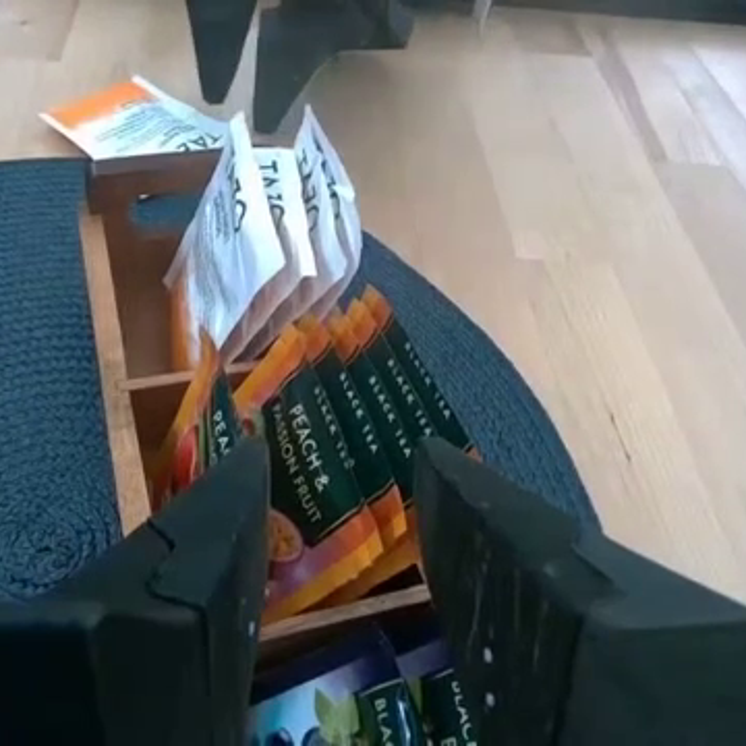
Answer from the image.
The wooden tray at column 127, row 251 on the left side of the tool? Yes
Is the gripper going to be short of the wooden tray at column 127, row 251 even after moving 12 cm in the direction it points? Yes
